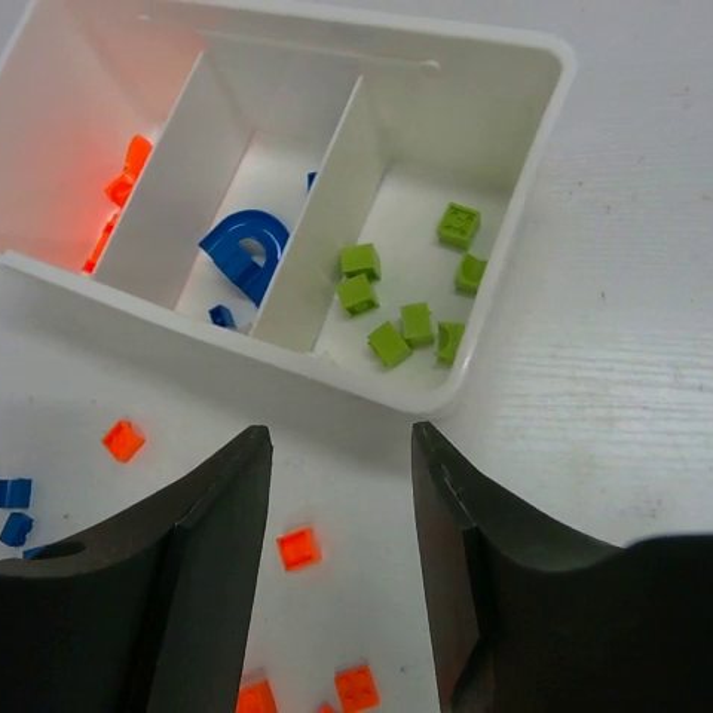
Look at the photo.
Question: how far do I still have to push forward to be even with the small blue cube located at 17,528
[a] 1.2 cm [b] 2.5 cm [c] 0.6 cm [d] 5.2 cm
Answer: d

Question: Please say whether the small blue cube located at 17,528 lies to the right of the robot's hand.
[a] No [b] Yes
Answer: a

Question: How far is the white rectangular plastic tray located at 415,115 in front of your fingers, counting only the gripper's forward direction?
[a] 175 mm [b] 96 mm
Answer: a

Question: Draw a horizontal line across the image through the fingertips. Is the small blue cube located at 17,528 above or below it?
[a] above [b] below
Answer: b

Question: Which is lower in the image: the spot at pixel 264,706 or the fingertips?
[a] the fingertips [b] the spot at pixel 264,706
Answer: b

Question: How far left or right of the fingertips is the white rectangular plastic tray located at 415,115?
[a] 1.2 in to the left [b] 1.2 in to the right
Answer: b

